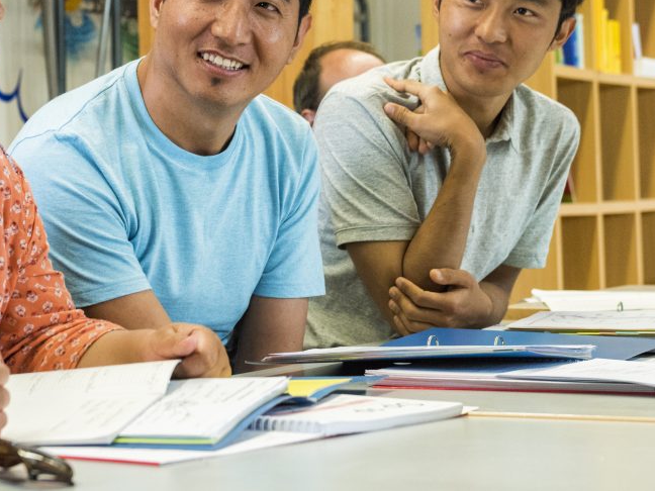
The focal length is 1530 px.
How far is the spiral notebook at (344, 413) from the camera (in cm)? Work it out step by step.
Edge pixels: (250, 428), (463, 405)
Physical size: about 19.4 cm
Apparent size = sqrt((463 - 250)^2 + (428 - 405)^2) = 214 px
Depth = focal length * physical size / apparent size = 1530 * 19.4 / 214 = 138.7 cm
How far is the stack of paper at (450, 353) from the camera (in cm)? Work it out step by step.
Edge pixels: (268, 355), (592, 351)
Physical size: about 37.0 cm
Apparent size = sqrt((592 - 268)^2 + (355 - 351)^2) = 324 px
Depth = focal length * physical size / apparent size = 1530 * 37.0 / 324 = 174.7 cm
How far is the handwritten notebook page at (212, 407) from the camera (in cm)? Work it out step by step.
Edge pixels: (115, 442), (288, 380)
Physical size: about 16.1 cm
Apparent size = sqrt((288 - 115)^2 + (442 - 380)^2) = 184 px
Depth = focal length * physical size / apparent size = 1530 * 16.1 / 184 = 133.9 cm
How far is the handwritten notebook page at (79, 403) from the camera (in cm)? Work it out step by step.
Edge pixels: (6, 408), (165, 394)
Physical size: about 14.5 cm
Apparent size = sqrt((165 - 6)^2 + (408 - 394)^2) = 160 px
Depth = focal length * physical size / apparent size = 1530 * 14.5 / 160 = 138.7 cm
